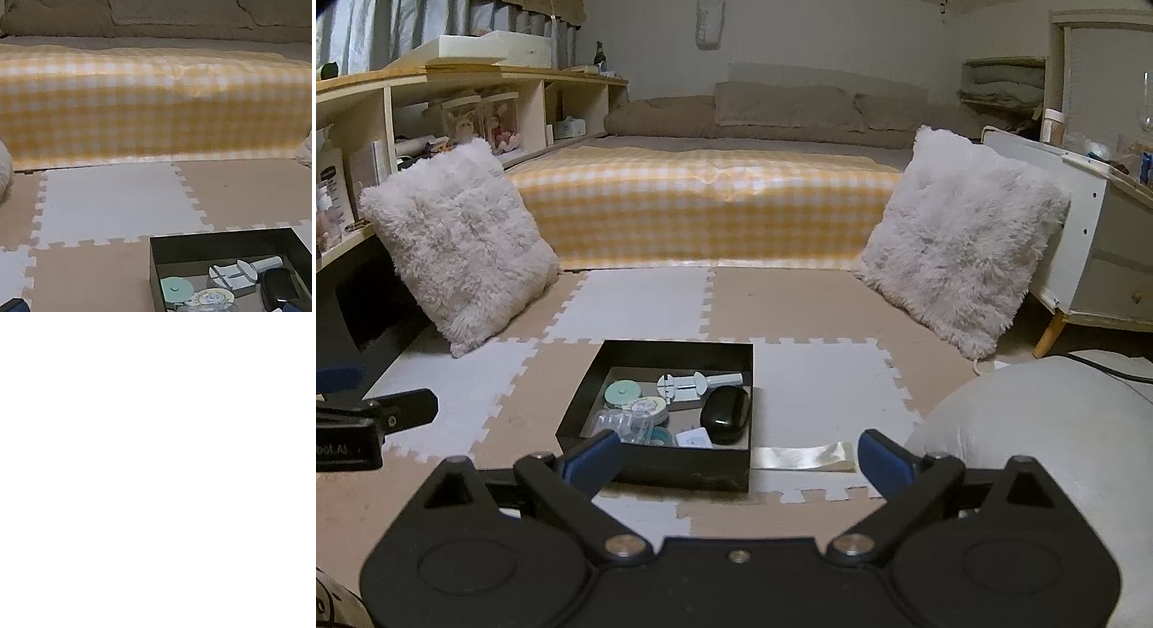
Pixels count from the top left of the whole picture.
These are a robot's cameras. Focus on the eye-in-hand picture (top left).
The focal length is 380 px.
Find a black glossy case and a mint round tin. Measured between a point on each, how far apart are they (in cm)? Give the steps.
Black glossy case: pixel (279, 286), depth: about 45.1 cm
Mint round tin: pixel (176, 290), depth: about 46.7 cm
Gap across the image: about 12.9 cm
Depth gap = 46.7 - 45.1 = 1.6 cm
Straight-line distance = sqrt(gap across the image^2 + depth gap^2) = sqrt(12.9^2 + 1.6^2) = 13.0 cm
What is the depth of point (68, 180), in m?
0.770
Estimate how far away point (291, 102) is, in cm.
81.2
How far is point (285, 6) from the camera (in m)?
1.882
